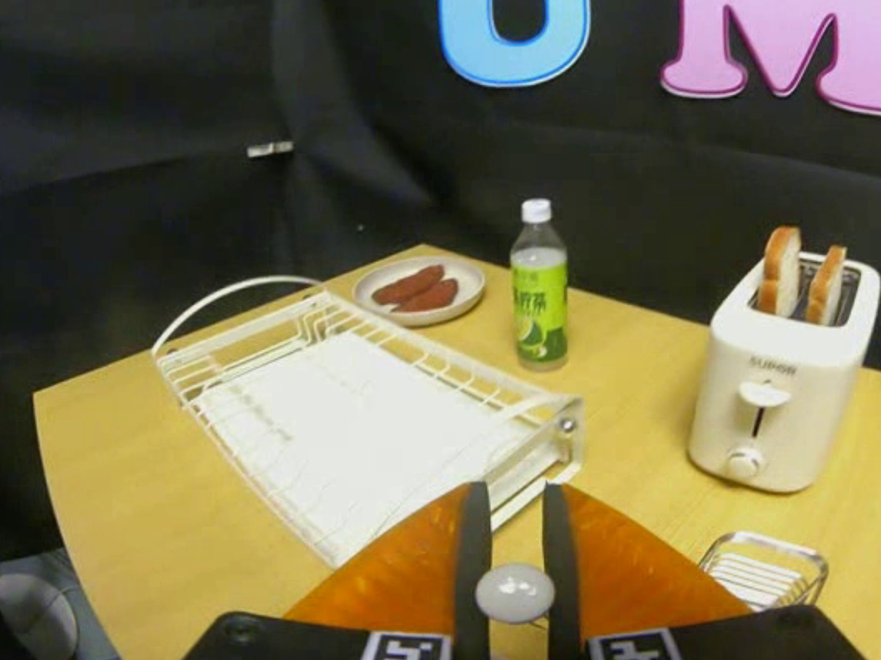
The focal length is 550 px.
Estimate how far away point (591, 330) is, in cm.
69.8
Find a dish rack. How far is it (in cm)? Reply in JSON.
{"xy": [356, 419], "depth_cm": 50.8}
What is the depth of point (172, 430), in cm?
49.6
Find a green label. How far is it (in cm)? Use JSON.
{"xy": [543, 282], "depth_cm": 54.5}
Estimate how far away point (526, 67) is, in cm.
73.3
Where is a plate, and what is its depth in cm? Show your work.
Pixel: (401, 269)
Endpoints: (354, 290), (483, 290)
Span in the image = 483 - 354 = 129 px
Real span ≈ 19.3 cm
Distance from the camera = focal length · real span / span in the image = 550 · 19.3 / 129 = 82.3 cm
